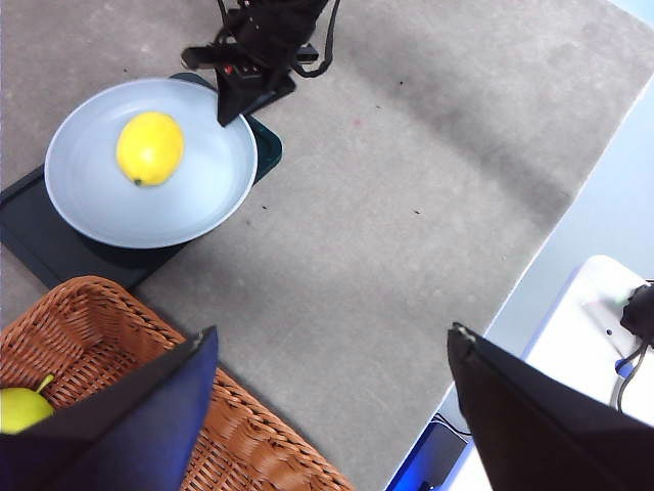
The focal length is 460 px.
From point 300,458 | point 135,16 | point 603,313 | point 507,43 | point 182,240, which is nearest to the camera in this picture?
point 300,458

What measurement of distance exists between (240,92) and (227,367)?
258 millimetres

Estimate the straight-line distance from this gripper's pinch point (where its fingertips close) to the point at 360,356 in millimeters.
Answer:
312

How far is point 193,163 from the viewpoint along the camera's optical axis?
495 millimetres

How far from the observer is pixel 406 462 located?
16.37 inches

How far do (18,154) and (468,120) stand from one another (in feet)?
1.664

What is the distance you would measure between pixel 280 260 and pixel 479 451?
36.7 cm

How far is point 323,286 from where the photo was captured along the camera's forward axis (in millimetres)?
459

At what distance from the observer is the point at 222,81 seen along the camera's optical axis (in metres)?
0.449

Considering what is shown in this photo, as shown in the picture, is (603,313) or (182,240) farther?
(603,313)

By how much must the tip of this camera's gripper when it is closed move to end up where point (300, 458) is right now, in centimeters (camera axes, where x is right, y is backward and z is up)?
(-2.4, -20.2, -12.6)

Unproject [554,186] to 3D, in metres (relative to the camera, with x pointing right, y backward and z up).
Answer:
(0.258, -0.548, 0.070)

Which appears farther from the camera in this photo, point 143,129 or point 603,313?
point 603,313

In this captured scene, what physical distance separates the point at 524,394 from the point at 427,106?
534mm

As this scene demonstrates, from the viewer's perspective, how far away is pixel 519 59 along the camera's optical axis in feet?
2.080

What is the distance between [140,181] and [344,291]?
22.5 centimetres

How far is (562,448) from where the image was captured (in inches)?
3.12

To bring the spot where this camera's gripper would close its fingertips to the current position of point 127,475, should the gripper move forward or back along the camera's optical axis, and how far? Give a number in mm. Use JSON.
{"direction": "back", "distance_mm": 49}

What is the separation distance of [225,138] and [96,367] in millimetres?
262

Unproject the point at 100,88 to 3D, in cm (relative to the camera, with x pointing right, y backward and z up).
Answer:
(-26.8, -53.4, 18.0)

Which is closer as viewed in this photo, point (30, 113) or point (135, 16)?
point (30, 113)

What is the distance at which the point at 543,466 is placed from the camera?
0.085 metres

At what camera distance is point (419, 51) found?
618 millimetres

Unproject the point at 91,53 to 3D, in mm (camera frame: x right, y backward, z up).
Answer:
(-289, -554, 229)

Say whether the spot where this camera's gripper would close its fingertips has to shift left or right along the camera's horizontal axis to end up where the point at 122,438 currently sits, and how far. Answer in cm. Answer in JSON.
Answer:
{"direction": "left", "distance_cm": 3.7}

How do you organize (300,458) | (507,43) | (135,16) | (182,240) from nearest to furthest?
1. (300,458)
2. (182,240)
3. (135,16)
4. (507,43)

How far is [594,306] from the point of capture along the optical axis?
0.485 m
